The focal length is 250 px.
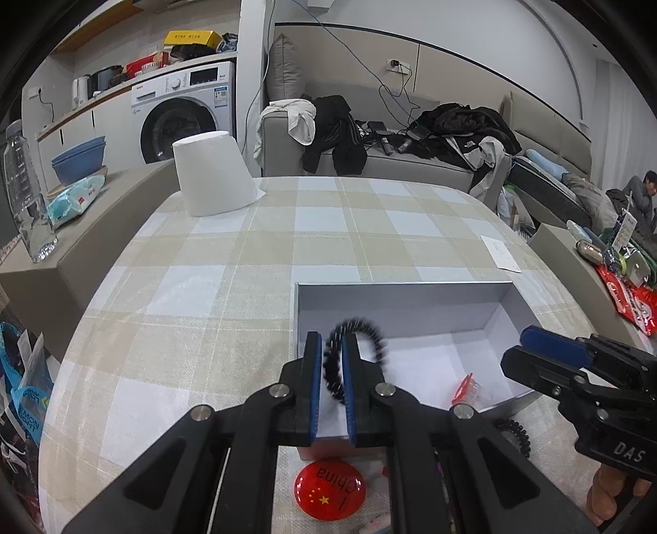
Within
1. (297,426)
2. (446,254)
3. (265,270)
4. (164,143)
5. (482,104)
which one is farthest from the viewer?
(482,104)

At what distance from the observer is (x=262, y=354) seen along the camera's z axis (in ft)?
0.616

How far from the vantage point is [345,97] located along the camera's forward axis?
130.3 cm

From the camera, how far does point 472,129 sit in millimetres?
1048

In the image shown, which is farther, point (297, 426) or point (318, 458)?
point (318, 458)

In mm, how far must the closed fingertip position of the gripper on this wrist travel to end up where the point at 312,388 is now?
50

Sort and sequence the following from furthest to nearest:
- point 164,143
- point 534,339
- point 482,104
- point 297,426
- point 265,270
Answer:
point 482,104, point 164,143, point 265,270, point 534,339, point 297,426

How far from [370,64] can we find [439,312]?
5.957ft

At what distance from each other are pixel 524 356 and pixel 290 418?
12.1 centimetres

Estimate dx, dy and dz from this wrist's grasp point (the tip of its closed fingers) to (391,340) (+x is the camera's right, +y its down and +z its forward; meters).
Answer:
(0.053, 0.016, 0.072)

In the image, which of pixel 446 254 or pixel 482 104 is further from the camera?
pixel 482 104

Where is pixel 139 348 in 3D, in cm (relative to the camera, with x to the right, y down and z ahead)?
(-16.8, 6.0, 17.3)

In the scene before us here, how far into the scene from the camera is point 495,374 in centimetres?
17.8

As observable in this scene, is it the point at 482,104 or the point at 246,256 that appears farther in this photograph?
the point at 482,104

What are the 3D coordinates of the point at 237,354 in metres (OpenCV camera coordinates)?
(-0.072, 0.059, 0.185)

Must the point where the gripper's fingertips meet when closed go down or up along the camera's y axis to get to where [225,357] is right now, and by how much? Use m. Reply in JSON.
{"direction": "down", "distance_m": 0.026}

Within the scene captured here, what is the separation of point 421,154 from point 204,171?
3.780 ft

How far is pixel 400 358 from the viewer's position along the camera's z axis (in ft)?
0.624

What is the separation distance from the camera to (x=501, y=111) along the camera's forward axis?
4.592 ft

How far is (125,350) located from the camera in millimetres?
167

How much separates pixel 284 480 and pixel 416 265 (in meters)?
0.257

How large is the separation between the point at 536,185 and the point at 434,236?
1826 mm

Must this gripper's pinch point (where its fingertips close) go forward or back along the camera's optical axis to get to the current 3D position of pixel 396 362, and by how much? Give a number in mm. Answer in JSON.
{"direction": "forward", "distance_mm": 58}

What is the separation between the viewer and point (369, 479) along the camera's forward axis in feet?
0.396

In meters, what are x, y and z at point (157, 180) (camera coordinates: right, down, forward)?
(-0.362, -0.211, 0.416)

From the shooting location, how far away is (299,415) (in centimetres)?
7.2

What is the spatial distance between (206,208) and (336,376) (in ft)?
1.088
